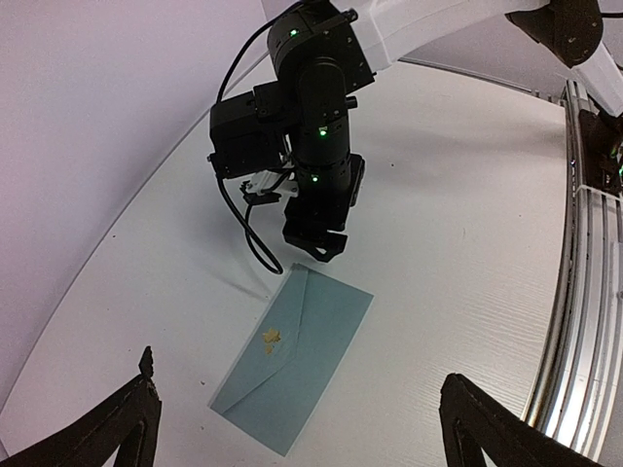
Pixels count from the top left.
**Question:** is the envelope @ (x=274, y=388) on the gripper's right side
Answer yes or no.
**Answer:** no

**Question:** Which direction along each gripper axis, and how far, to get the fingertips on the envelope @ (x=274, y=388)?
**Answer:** 3.4 cm left, 23.6 cm down, 18.1 cm forward

